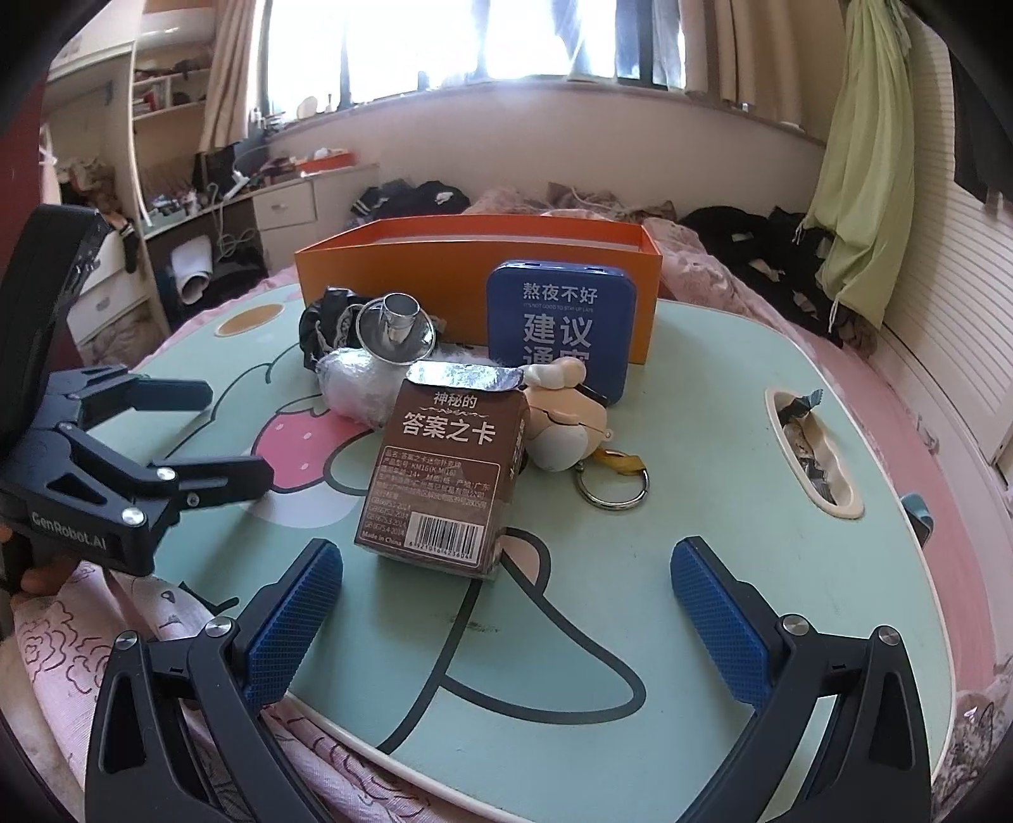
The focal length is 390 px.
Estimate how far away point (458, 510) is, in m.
0.101
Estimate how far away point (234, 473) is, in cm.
11.6
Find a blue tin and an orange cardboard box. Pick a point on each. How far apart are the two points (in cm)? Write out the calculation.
Blue tin: pixel (546, 309), depth ≈ 15.7 cm
Orange cardboard box: pixel (441, 258), depth ≈ 20.4 cm
Difference in the image plane ≈ 7.1 cm
Depth difference = 20.4 - 15.7 = 4.7 cm
Distance = √(difference in the image plane² + depth difference²) = √(7.1² + 4.7²) = 8.5 cm
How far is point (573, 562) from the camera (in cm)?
12.4
